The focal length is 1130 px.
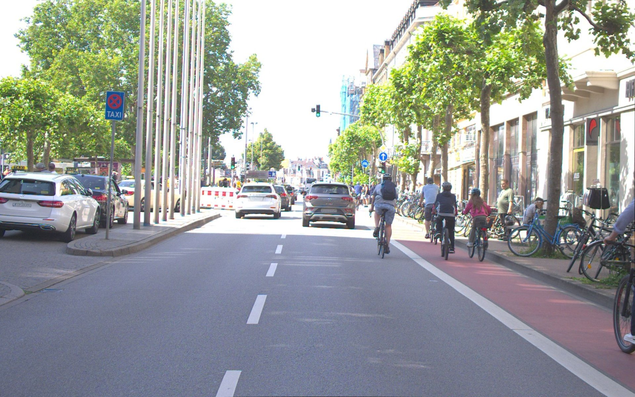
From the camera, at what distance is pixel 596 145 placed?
37.0m

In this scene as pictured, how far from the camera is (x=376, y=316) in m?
13.2

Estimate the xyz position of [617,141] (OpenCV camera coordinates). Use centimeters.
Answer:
(989, -171, 3702)

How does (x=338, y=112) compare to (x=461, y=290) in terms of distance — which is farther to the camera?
(x=338, y=112)

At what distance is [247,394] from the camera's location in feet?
27.1

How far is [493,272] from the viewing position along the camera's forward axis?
2147cm

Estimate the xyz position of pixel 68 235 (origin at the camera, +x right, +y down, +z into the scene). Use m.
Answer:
(-5.45, 0.91, 25.04)

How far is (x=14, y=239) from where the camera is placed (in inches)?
991

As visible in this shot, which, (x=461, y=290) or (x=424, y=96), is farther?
(x=424, y=96)

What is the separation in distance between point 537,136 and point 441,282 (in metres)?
33.0

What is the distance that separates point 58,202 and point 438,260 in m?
8.24

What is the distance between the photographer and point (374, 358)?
1006cm

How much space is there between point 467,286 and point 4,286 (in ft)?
23.3

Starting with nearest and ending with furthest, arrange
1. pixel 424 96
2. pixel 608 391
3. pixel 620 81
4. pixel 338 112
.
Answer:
pixel 608 391
pixel 620 81
pixel 424 96
pixel 338 112

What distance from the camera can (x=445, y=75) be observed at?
116ft

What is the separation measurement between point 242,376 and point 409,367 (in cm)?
153

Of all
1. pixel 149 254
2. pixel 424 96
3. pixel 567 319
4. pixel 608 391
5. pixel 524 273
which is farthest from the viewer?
pixel 424 96

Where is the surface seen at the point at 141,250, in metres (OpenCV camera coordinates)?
(-3.61, 1.15, 23.55)

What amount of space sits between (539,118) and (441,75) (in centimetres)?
1738

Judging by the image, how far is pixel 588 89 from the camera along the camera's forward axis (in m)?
37.0

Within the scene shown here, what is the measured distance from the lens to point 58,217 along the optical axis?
24.4m

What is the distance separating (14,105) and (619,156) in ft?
92.2

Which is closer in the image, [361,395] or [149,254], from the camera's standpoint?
[361,395]
